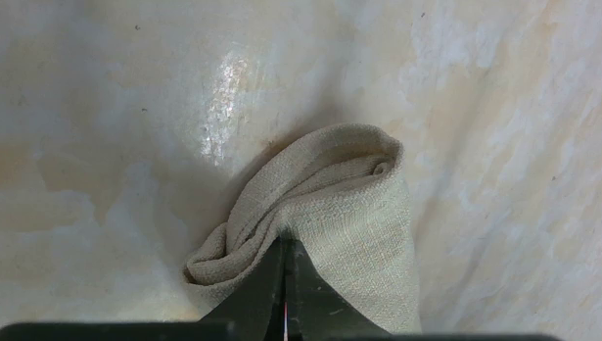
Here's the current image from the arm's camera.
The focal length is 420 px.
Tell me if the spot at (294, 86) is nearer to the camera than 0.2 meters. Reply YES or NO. YES
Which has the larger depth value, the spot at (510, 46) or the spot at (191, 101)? That's the spot at (510, 46).
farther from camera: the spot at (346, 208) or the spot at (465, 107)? The spot at (465, 107) sits farther back.
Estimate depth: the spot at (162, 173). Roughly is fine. About 0.12 meters.
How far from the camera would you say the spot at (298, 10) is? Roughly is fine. I'd say 0.13 meters.
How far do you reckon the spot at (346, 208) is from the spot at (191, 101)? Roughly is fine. 0.06 meters
